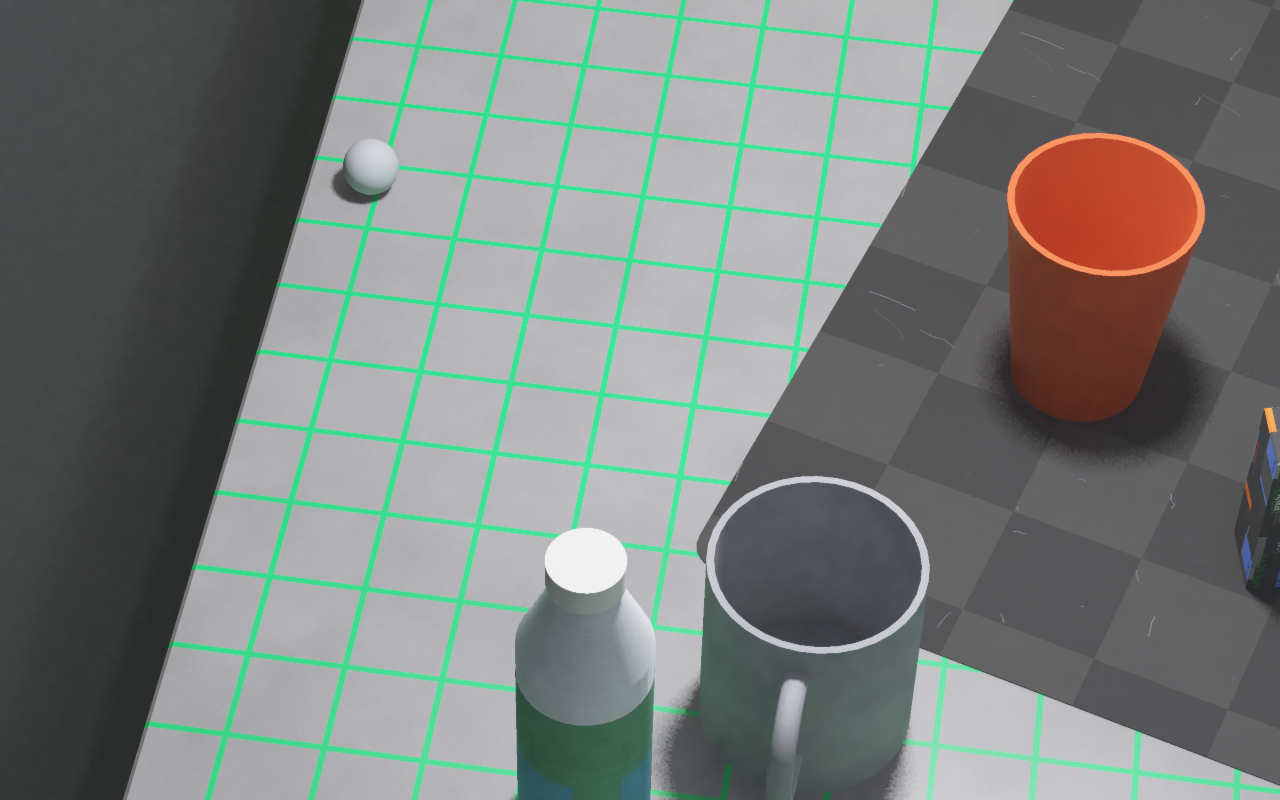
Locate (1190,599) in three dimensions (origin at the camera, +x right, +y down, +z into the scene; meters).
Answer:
(0.233, 0.084, 1.429)

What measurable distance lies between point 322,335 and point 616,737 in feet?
1.047

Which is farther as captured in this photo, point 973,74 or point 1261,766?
point 973,74

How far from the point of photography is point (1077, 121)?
1.613 meters

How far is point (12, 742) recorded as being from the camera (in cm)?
138.9

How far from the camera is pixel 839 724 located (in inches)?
52.28

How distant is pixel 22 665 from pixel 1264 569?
0.520 meters

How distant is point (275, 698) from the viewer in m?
1.389

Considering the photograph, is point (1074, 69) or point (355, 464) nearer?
point (355, 464)

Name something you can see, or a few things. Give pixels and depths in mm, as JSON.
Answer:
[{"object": "mug", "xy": [813, 594], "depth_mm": 1400}, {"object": "ball", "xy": [370, 166], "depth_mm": 1555}]

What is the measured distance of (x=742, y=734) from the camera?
1348mm

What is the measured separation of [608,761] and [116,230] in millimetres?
345

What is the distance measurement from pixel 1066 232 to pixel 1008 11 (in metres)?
0.211

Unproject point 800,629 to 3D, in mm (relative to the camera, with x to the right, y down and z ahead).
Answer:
(67, 96, 1411)

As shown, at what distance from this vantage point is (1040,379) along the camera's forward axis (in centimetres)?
147.7

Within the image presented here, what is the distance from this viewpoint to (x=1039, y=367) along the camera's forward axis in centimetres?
147.0

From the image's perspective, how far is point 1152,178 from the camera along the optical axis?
145.6cm

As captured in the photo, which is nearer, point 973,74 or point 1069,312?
point 1069,312
